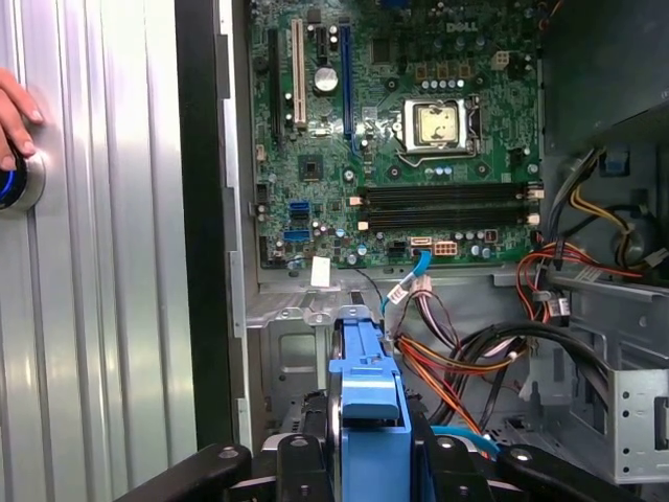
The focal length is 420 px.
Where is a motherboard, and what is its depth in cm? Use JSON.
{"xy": [395, 112], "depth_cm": 35.4}
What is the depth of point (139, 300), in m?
0.382
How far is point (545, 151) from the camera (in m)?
0.359
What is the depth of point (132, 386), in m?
0.385
